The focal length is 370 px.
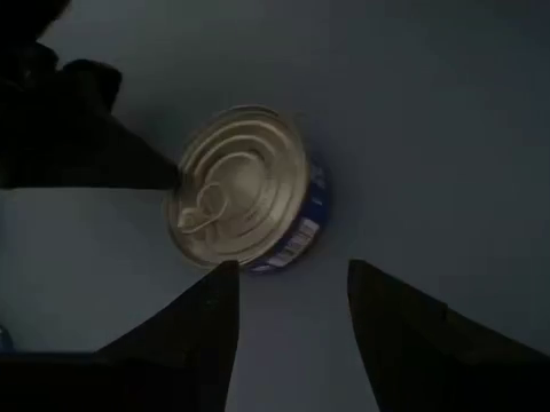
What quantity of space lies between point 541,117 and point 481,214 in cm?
5.1

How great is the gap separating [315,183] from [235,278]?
0.10 metres

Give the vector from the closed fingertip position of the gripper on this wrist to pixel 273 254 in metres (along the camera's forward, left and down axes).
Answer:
(0.070, 0.006, 0.004)

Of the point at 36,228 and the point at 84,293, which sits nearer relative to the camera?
the point at 84,293

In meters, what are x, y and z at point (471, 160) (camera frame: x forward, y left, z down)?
(0.179, -0.093, -0.021)

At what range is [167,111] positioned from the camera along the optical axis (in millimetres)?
275

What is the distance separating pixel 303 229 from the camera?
0.595 feet

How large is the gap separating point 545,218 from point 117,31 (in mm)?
351

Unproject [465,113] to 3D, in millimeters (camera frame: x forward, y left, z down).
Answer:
(186, -94, -45)

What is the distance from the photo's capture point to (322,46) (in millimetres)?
233

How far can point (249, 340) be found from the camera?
200mm

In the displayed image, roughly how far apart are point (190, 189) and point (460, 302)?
0.14 m

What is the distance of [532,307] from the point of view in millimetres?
154

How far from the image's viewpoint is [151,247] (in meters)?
0.24

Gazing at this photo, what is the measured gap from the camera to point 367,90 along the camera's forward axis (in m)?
0.21

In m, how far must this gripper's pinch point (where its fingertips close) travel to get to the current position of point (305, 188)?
0.07

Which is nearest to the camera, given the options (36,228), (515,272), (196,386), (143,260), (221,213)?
(196,386)

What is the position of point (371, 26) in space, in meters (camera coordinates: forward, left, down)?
(0.222, -0.057, -0.106)

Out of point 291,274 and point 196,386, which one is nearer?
point 196,386

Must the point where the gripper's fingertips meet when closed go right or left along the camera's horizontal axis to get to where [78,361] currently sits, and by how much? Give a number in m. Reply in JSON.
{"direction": "left", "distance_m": 0.024}

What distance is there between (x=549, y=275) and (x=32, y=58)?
26.0 centimetres

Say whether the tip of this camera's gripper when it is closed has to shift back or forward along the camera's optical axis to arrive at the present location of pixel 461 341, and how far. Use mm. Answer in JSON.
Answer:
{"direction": "back", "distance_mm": 47}

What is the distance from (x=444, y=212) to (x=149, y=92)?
23.1 cm

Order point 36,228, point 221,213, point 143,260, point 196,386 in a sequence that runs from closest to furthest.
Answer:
1. point 196,386
2. point 221,213
3. point 143,260
4. point 36,228

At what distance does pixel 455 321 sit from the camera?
70 mm

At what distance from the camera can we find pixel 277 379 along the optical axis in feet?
0.62

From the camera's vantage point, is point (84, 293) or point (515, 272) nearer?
point (515, 272)
